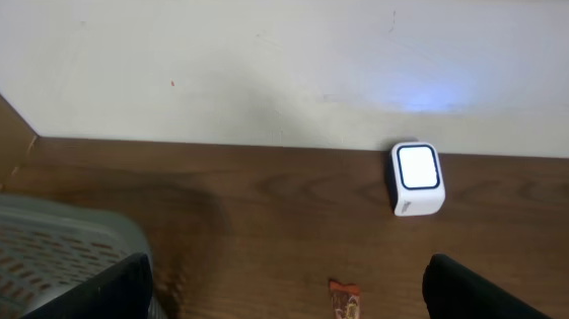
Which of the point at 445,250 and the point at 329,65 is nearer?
the point at 329,65

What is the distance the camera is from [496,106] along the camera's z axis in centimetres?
60.3

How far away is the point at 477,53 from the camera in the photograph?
0.51 m

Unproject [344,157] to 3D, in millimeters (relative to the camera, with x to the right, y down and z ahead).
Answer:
(130, -5, 719)

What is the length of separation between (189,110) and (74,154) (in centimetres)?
29.4

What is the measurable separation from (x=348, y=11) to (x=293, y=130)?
0.28m

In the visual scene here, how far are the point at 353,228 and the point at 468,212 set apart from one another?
0.23 metres

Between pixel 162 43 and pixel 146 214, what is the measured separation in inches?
12.70

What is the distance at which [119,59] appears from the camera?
56.0cm

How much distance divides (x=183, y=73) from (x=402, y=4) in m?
0.37

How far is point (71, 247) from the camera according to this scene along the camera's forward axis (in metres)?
0.35

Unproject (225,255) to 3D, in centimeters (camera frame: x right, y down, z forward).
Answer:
(-10.5, 17.2, 59.1)

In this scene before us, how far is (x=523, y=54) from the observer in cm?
50.6

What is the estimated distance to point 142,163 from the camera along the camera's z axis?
707mm

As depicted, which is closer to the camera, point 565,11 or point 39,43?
point 565,11

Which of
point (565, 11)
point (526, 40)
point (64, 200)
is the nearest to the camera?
point (565, 11)

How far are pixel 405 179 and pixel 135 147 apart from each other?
0.57 metres

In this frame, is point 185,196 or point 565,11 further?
point 185,196

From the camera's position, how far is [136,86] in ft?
2.00

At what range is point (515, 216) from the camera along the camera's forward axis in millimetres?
644

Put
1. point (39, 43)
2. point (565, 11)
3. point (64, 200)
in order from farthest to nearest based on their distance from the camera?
point (64, 200) → point (39, 43) → point (565, 11)

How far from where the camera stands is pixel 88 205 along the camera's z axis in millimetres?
649

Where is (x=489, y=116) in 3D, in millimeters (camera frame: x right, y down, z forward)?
(394, -82, 627)
